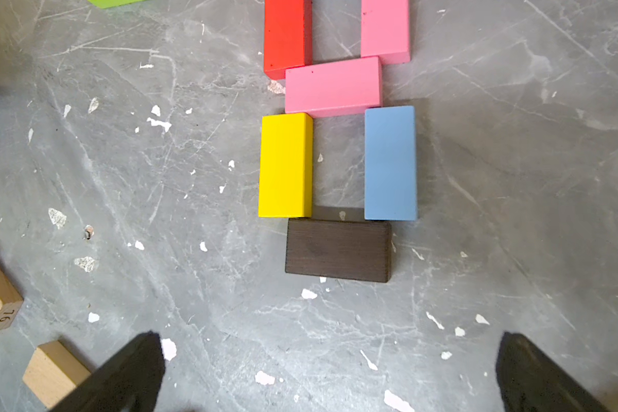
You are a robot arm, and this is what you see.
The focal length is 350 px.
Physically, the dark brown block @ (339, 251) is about 5.9 cm in length.
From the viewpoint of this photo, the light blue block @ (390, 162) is 19.4 cm away.
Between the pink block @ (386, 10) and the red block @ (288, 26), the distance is 6.4 cm.
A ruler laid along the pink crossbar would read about 5.9 cm.
